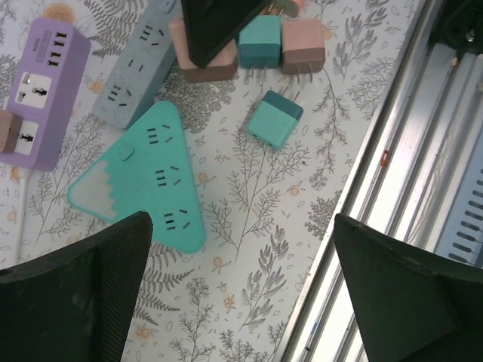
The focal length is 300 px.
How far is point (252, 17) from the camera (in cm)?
18.1
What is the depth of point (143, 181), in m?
0.28
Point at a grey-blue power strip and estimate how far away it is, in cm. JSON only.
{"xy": [145, 62], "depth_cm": 29.8}
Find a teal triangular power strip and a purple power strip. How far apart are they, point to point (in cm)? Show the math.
Teal triangular power strip: pixel (143, 173), depth ≈ 27.9 cm
Purple power strip: pixel (56, 52), depth ≈ 30.4 cm
Gap in the image plane ≈ 16.2 cm
Depth gap = 30.4 − 27.9 = 2.5 cm
Total distance = √(gap in the image plane² + depth gap²) = √(16.2² + 2.5²) = 16.4 cm
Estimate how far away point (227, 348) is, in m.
0.30
